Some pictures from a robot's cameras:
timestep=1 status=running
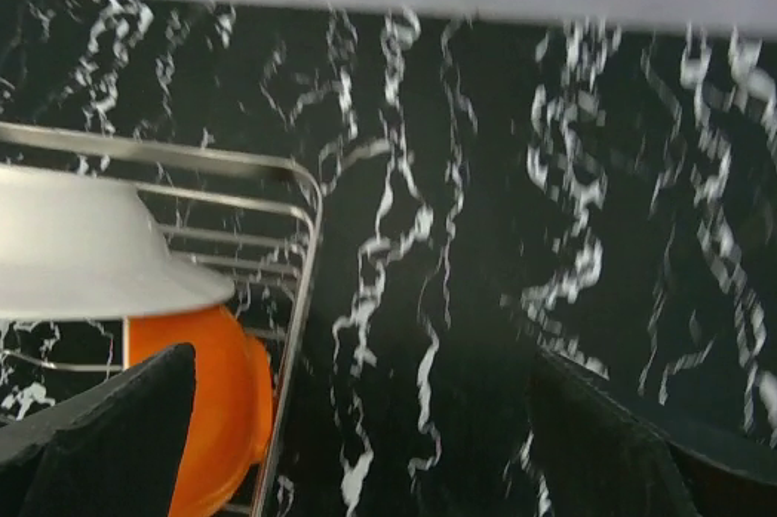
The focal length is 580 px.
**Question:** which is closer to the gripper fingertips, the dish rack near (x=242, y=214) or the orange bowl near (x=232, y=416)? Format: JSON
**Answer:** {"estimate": "orange bowl"}

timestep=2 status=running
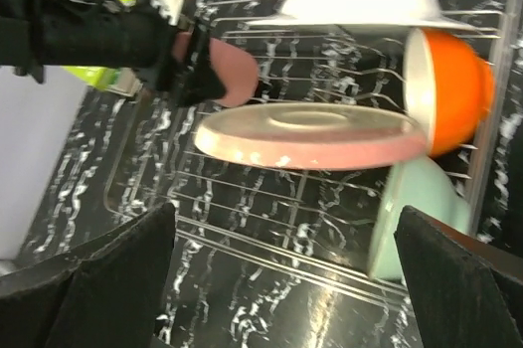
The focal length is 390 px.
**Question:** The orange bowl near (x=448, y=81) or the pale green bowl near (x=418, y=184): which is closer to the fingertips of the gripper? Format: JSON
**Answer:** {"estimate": "pale green bowl"}

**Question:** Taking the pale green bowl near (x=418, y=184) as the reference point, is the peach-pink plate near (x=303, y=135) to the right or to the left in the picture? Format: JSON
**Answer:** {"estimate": "left"}

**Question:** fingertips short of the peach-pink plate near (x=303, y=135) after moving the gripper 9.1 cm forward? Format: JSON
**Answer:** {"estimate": true}

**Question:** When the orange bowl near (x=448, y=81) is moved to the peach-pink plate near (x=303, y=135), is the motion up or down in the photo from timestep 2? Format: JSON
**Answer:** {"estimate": "down"}

